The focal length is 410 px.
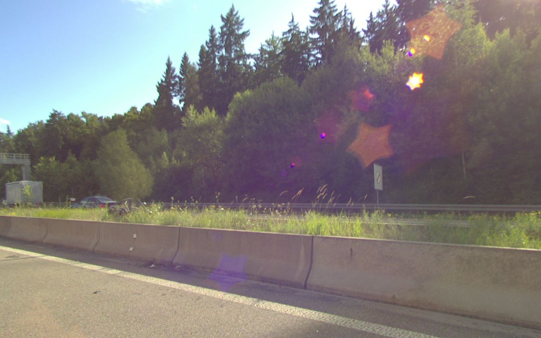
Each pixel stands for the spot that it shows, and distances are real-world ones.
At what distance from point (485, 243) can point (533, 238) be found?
0.53m

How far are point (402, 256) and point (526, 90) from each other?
22.4m

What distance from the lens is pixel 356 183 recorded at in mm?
30395

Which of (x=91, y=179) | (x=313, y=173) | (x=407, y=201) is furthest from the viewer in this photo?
(x=91, y=179)

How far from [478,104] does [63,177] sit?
197ft

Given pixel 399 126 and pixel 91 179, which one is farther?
pixel 91 179

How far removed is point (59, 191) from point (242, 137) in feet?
121

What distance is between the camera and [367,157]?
107 feet

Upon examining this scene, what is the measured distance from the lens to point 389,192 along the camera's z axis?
29.5 meters

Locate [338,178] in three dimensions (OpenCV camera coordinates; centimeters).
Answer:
(501, 72, 3029)

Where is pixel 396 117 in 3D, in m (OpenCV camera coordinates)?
(8.46, -3.37, 28.01)

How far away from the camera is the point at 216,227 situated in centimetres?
866

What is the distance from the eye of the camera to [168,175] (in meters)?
42.0

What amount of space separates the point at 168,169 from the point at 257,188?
10.5 meters

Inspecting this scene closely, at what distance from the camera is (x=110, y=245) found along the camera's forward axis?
1057cm

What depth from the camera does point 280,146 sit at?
3267 centimetres

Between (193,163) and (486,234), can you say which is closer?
(486,234)

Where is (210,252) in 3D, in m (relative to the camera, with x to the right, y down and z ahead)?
(-1.23, 1.64, 8.11)

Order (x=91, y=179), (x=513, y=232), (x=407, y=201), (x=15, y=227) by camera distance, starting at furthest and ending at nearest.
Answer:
(x=91, y=179) → (x=407, y=201) → (x=15, y=227) → (x=513, y=232)

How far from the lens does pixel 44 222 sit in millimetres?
13366

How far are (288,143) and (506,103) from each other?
14811 mm

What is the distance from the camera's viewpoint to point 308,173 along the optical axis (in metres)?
32.3

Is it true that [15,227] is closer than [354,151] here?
Yes
